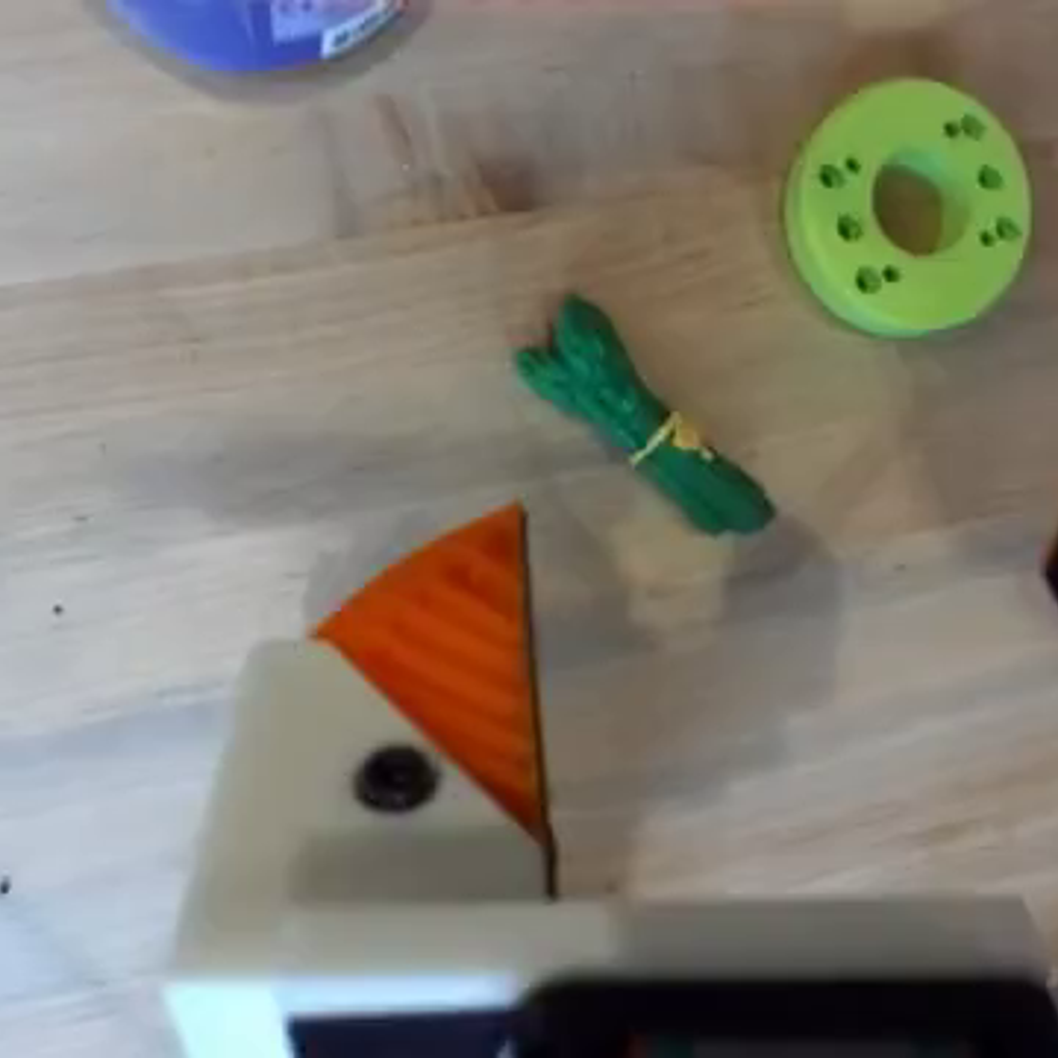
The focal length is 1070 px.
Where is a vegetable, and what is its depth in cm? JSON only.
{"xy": [642, 433], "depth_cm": 37.1}
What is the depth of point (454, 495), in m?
0.378
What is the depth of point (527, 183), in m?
0.394
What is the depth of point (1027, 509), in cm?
41.5
